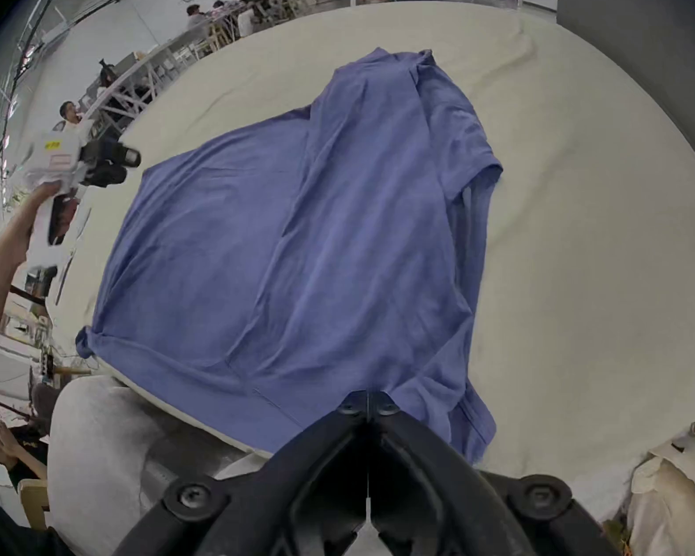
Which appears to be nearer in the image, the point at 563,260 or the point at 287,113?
the point at 563,260

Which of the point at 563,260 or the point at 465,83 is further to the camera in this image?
the point at 465,83

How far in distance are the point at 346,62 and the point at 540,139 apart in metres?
0.346

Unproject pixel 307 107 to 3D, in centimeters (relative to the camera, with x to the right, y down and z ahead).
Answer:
(-5.8, -23.3, 29.2)

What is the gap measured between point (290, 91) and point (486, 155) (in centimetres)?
32.4

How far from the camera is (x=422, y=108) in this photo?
0.246 m

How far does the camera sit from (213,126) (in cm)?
35.9

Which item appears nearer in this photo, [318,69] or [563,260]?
[563,260]

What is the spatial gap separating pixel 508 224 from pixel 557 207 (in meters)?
0.057

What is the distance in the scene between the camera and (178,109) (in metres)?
0.504

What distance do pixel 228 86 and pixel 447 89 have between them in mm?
506

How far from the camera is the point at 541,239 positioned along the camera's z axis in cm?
16.4

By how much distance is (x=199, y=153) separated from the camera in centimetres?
31.3

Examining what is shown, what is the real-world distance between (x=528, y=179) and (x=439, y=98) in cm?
15.9

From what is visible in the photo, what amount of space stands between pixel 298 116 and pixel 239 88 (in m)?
0.280

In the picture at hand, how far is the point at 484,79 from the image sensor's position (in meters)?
0.247

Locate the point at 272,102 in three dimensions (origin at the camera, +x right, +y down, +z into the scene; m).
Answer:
(-0.126, -0.283, 0.332)

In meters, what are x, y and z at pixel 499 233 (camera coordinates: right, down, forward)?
(0.123, -0.037, 0.177)

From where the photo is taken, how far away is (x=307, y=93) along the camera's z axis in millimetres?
315

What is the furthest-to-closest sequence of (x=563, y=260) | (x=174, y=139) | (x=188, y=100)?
(x=188, y=100) > (x=174, y=139) > (x=563, y=260)

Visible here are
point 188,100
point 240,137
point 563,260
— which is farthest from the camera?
point 188,100

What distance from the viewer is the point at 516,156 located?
0.188 meters

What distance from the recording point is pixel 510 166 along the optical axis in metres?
0.186
